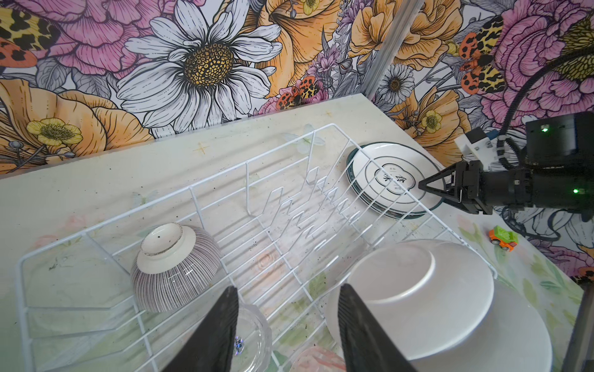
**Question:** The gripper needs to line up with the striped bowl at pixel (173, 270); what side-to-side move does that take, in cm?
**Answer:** 13 centimeters to the left

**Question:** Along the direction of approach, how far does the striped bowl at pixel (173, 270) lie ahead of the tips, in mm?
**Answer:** roughly 116 millimeters

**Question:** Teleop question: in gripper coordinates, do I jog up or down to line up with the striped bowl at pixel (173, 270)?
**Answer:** down

